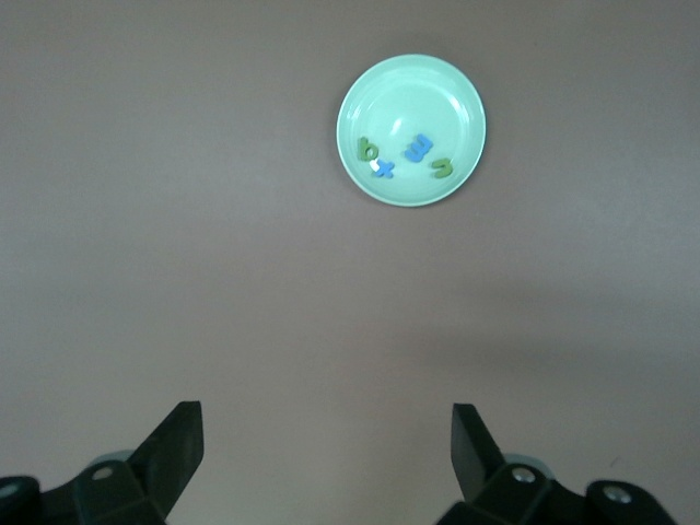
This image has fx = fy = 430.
1. distance from camera to the green plate at x=410, y=82 (m)?
0.583 metres.
2. Order point x=11, y=365 and point x=574, y=58 by distance to the camera: which is closest?
Point x=574, y=58.
3. Estimate the camera's range to point x=557, y=162. Answer in m.
0.579 metres.
4. What's the depth to point x=317, y=404 (m)?
0.646 metres.
5. If I'm looking through this camera, how far away is point x=259, y=455 (m)?
0.663 metres.
6. Could you work out the distance between point x=356, y=41 and the green plate at x=410, y=82 (m)?
0.097 metres.
7. the camera and point x=356, y=41 more than 0.3 metres apart?
Yes.
8. Does the gap between the lens and point x=609, y=189 exceed 0.7 metres?
No.
